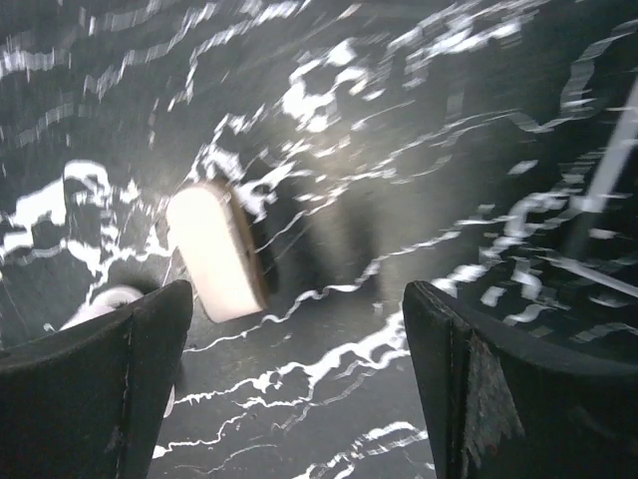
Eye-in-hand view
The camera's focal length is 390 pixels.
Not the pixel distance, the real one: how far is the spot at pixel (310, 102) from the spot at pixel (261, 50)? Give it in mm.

32

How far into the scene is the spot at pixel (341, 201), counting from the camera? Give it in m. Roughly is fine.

0.20

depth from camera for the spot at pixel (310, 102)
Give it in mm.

187

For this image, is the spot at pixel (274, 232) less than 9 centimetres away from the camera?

no

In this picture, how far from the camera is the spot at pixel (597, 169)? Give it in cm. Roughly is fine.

20

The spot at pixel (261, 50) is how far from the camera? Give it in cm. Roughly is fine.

18

